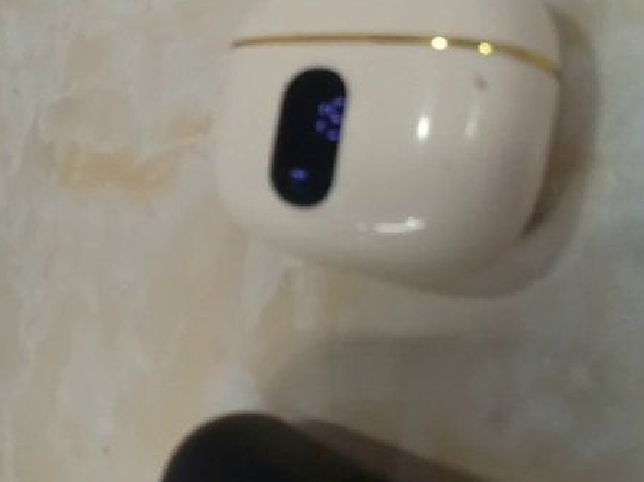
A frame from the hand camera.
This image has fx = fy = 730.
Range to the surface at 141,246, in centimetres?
Approximately 15.7 centimetres.
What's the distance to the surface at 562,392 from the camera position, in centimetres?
Maybe 9.5 centimetres.
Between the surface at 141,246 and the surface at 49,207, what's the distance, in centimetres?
~4.5 centimetres
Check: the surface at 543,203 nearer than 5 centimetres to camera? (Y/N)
N
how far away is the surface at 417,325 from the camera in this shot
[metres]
Estimated at 0.110 metres.
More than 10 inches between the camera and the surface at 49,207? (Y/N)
N
